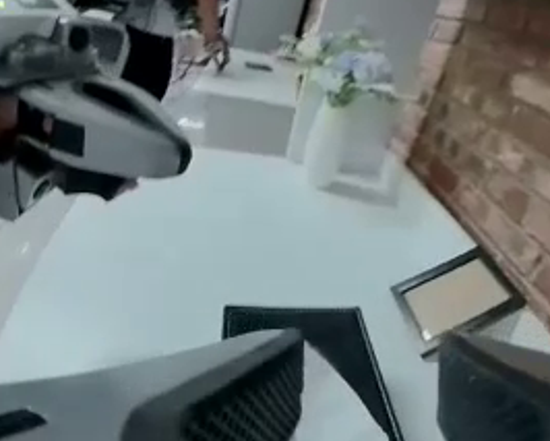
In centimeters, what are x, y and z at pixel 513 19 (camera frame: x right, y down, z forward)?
(40.1, -35.4, 36.8)

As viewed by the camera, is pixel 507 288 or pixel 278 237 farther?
pixel 278 237

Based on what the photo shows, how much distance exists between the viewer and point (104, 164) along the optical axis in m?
0.17

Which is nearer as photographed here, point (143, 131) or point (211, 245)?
point (143, 131)

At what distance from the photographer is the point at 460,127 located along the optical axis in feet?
1.72

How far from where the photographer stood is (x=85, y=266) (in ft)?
1.23

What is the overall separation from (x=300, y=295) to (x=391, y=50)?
20.16 inches

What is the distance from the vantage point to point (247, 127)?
1108mm

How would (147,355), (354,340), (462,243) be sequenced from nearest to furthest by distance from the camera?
1. (354,340)
2. (147,355)
3. (462,243)

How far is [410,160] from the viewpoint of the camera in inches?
27.86

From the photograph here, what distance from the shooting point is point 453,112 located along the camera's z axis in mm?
544

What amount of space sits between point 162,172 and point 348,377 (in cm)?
19.2

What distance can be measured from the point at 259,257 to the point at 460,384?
1.213 feet

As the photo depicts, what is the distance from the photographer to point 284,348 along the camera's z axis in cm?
8.7

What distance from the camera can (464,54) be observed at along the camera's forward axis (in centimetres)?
50.6

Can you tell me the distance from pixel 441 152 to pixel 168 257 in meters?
0.55

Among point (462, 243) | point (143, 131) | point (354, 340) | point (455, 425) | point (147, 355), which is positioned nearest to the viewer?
point (455, 425)

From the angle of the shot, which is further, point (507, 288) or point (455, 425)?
point (507, 288)

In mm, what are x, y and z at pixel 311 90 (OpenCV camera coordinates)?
(64, -260, 590)

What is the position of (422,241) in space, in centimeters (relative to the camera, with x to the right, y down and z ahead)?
(26.1, 4.2, 51.8)

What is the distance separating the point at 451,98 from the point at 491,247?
1.082 ft

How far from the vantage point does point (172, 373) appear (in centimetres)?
6.9

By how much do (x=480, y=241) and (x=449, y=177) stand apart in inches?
6.21
